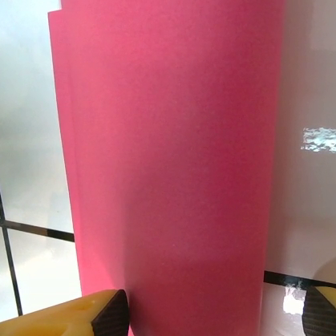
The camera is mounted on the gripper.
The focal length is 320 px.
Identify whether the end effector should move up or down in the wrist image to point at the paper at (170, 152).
up
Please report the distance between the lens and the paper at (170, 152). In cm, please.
8
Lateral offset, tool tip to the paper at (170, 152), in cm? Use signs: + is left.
+1
